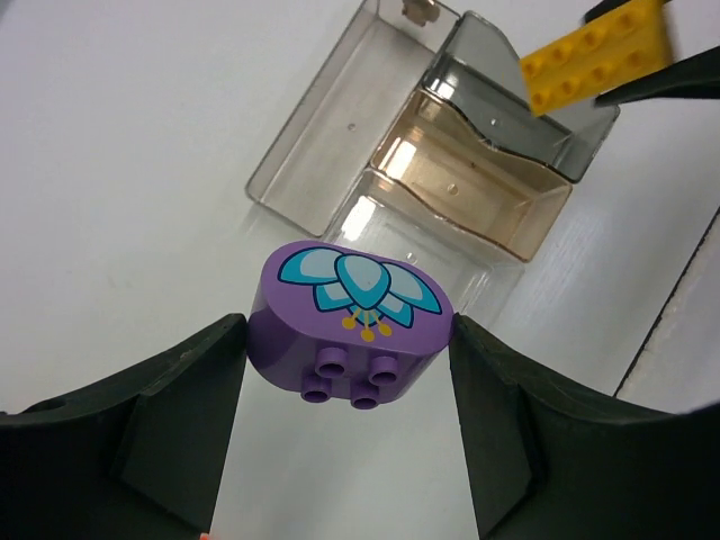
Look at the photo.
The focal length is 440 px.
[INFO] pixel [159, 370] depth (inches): 3.8
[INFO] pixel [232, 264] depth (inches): 16.5
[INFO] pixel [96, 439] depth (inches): 2.6
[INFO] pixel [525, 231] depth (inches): 16.1
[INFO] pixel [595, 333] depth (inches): 17.2
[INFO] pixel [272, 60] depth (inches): 16.7
